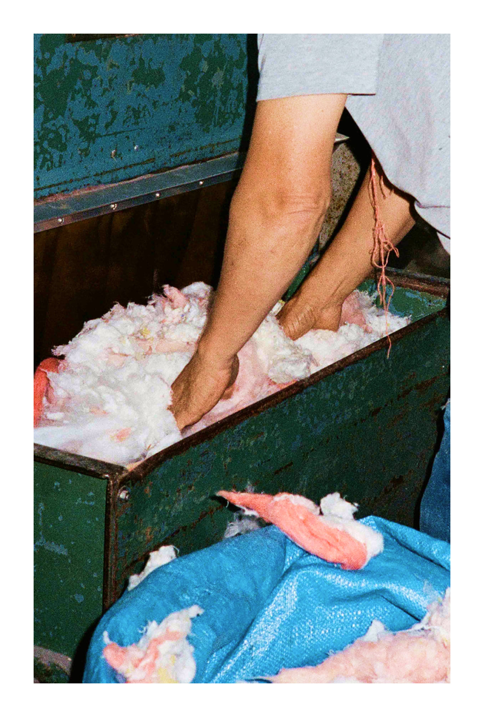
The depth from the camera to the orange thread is 223 centimetres.
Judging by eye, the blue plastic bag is 174 centimetres from the camera.
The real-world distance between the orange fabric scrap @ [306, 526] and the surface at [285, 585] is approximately 9 centimetres.
